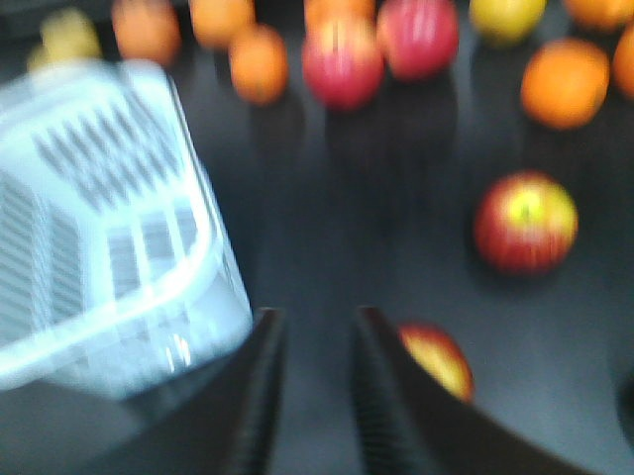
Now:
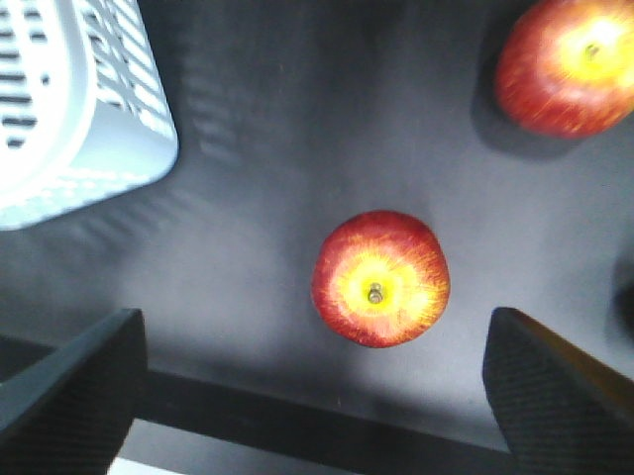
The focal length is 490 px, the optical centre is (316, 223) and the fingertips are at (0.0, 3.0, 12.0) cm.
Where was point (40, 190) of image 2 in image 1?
[179, 312]
